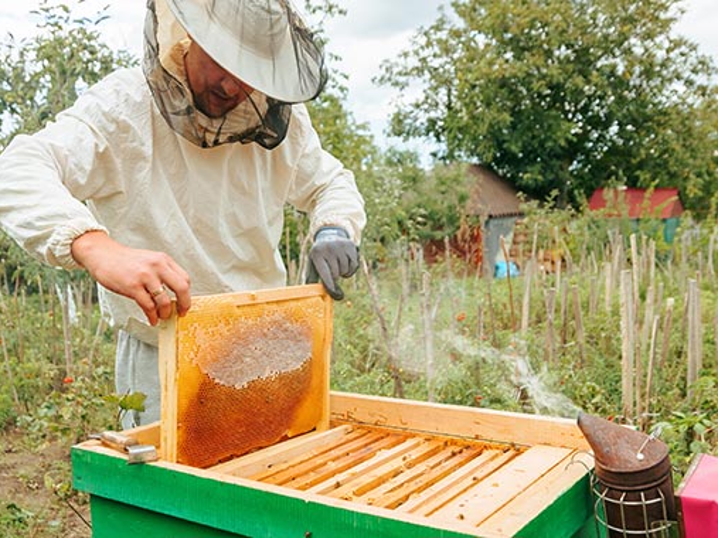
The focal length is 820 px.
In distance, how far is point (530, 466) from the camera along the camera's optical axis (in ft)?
5.32

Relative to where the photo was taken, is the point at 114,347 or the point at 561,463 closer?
the point at 561,463

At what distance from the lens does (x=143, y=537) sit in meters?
1.46

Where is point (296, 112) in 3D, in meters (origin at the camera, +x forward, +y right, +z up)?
(2.27, -0.17, 0.44)

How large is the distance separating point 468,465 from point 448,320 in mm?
4753

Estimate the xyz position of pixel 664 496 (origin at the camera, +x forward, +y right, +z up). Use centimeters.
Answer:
(145, 53, -39)

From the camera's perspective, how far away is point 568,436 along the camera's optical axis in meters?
1.75

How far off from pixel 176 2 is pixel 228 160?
20.3 inches

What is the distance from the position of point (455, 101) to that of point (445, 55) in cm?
138

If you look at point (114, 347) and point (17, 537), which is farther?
point (114, 347)

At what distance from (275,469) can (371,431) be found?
1.24ft

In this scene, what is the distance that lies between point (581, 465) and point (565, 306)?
363cm

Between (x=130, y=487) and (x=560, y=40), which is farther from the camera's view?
(x=560, y=40)

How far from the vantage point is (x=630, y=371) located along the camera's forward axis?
12.2ft

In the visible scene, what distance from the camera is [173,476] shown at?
4.58 ft

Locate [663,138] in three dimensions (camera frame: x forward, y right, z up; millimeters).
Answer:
(24305, 8816, 3803)

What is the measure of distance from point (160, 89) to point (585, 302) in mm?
5476

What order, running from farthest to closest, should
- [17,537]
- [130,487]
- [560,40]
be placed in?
[560,40], [17,537], [130,487]

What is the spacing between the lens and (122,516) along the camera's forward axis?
4.92 ft

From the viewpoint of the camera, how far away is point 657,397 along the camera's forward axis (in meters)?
4.19

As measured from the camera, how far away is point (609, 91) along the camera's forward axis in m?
23.7

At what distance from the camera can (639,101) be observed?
79.9 feet

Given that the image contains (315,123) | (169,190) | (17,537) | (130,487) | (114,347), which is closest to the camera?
(130,487)
